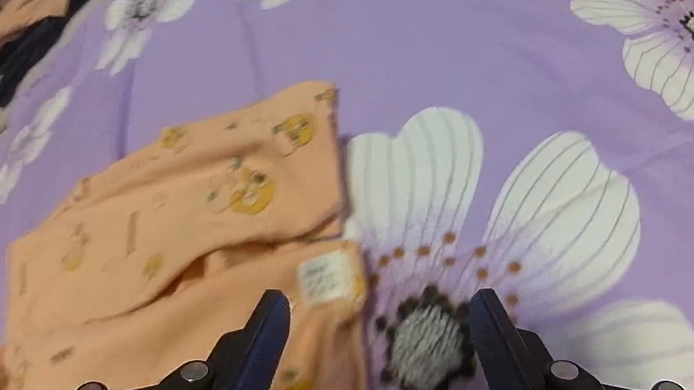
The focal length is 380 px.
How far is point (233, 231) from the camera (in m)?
0.179
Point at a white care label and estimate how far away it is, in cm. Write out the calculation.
Location: (324, 276)
Endpoints: (320, 256), (332, 301)
Size in the image = √((332 - 320)² + (301 - 256)²) = 47 px
Actual size ≈ 2.1 cm
Depth = focal length × actual size / size in the image = 380 × 2.1 / 47 = 17.0 cm
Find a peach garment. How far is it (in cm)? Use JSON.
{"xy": [160, 256], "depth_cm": 19.3}
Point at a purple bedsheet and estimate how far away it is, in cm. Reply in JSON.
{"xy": [593, 116], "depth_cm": 18.9}
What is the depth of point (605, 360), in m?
0.125
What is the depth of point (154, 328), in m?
0.160
